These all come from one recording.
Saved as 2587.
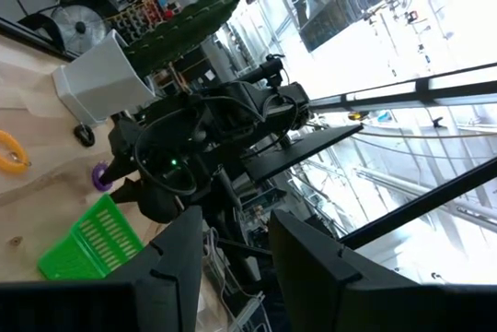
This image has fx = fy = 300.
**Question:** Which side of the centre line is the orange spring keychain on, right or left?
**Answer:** left

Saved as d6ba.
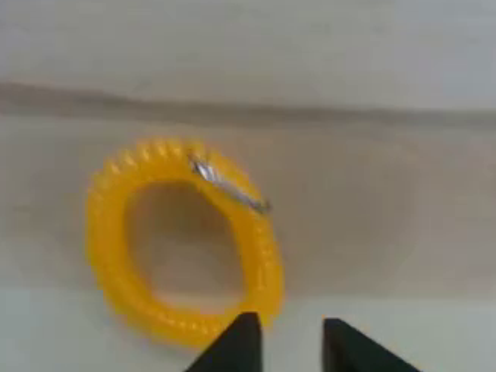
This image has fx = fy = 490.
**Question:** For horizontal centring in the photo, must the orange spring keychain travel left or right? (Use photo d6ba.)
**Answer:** right

